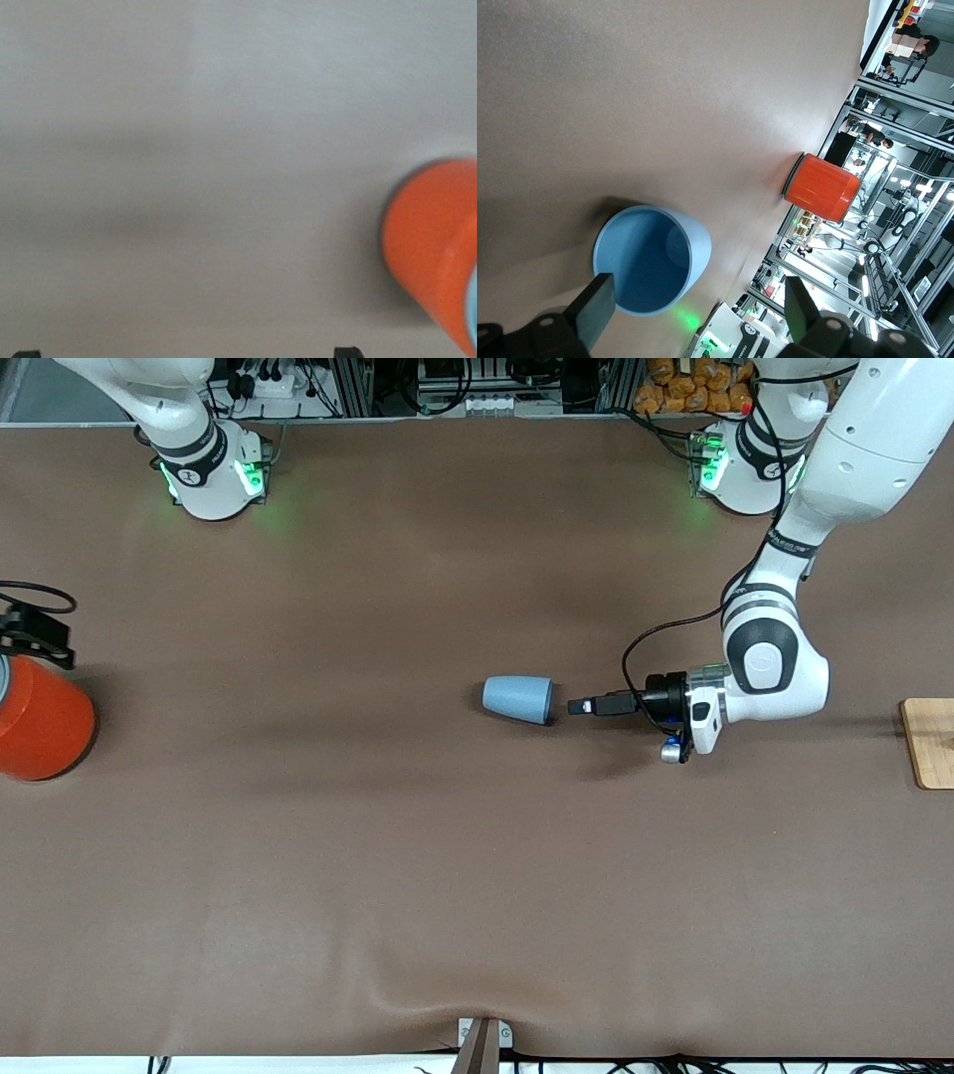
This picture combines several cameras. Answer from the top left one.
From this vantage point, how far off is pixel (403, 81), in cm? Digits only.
57.4
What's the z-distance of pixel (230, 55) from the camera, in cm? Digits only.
56.3
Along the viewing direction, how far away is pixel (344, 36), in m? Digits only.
0.562
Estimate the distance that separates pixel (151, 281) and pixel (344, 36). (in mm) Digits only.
371
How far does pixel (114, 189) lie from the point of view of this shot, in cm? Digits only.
59.1
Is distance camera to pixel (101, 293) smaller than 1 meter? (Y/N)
Y
